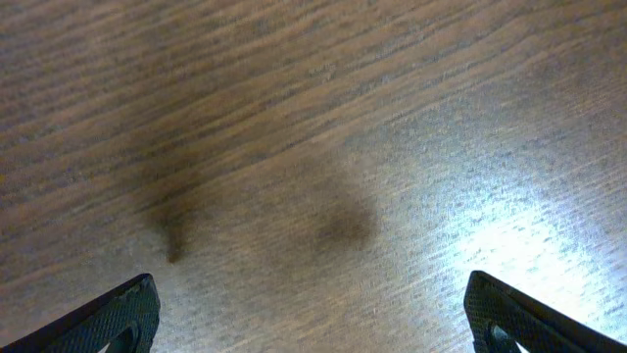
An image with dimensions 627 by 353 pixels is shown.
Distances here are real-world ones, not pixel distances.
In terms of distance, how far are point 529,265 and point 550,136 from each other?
0.173 feet

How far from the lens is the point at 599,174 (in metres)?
0.130

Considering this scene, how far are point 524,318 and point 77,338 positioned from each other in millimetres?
95

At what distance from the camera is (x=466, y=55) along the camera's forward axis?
0.114 metres

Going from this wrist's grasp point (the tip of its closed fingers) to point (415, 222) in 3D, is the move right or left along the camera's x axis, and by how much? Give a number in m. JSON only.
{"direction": "right", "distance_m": 0.039}

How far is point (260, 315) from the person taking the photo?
0.118 meters

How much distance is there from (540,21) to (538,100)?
2.9 cm

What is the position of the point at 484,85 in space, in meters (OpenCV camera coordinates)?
(0.063, -0.034, 0.117)

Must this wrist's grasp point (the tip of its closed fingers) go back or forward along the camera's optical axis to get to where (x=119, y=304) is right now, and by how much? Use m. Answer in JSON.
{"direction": "back", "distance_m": 0.019}

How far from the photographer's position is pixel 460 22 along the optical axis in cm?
11.2

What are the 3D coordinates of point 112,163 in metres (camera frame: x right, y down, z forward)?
(-0.066, -0.005, 0.102)

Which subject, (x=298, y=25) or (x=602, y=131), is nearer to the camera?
(x=298, y=25)

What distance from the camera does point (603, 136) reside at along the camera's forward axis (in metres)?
0.128

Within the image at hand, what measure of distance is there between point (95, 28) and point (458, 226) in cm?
14.1

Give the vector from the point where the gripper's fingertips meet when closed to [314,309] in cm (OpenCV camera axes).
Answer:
(0.1, 1.7, 2.6)

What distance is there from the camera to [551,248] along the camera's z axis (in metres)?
0.131

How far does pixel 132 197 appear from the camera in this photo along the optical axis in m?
0.105

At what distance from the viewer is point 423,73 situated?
0.113 m

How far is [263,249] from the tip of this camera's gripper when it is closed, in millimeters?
27

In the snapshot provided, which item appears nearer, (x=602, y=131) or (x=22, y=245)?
(x=22, y=245)

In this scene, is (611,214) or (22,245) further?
(611,214)

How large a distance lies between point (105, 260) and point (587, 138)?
0.614ft

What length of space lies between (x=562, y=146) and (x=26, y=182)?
192 mm

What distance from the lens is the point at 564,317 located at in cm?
6.6

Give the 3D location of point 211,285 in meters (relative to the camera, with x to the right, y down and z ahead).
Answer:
(-0.037, 0.039, 0.113)
